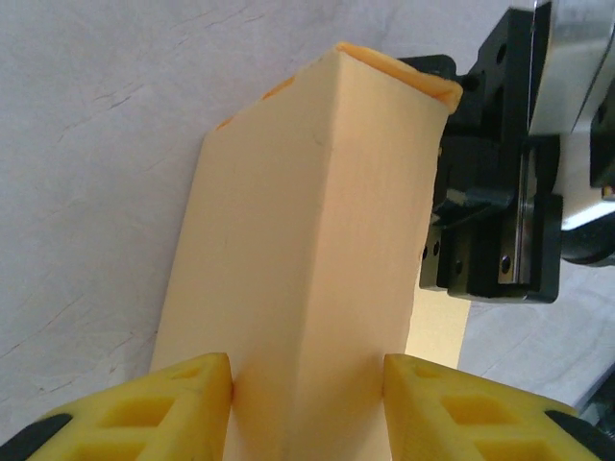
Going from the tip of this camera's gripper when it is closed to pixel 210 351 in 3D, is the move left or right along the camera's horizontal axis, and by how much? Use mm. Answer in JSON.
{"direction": "left", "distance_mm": 28}

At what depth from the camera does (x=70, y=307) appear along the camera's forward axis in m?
0.148

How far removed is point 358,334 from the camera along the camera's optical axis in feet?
0.289

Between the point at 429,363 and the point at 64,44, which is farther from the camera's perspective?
the point at 64,44

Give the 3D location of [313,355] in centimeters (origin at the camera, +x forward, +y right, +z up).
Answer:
(8.1, 0.3, -2.7)

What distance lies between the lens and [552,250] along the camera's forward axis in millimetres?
107

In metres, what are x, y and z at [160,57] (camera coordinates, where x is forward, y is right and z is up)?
(0.156, -0.059, 0.073)

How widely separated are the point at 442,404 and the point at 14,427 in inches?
6.35

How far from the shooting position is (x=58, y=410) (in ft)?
0.213

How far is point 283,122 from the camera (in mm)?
105

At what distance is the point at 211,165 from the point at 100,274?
0.210 feet

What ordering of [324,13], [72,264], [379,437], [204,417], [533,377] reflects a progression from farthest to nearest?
[533,377] → [324,13] → [72,264] → [379,437] → [204,417]

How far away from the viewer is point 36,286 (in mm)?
143

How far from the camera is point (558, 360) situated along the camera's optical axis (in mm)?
304

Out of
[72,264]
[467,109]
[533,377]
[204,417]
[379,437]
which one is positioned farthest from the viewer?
[533,377]

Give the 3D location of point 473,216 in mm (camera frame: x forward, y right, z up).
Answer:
(126, 57, 5)

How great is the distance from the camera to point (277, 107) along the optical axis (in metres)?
0.109

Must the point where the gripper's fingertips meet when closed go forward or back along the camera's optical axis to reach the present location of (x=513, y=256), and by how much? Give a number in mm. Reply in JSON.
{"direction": "forward", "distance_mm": 19}

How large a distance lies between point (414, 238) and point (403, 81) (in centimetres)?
3.9

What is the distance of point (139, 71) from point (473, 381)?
6.26 inches

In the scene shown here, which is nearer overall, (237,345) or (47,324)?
(237,345)

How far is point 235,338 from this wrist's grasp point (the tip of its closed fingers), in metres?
0.022

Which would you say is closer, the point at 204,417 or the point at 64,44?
the point at 204,417

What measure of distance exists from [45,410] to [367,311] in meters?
0.140

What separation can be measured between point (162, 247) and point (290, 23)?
0.397 feet

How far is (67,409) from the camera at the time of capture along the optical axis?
0.213 feet

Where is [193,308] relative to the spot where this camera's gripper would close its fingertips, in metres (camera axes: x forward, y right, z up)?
(0.039, -0.039, 0.008)
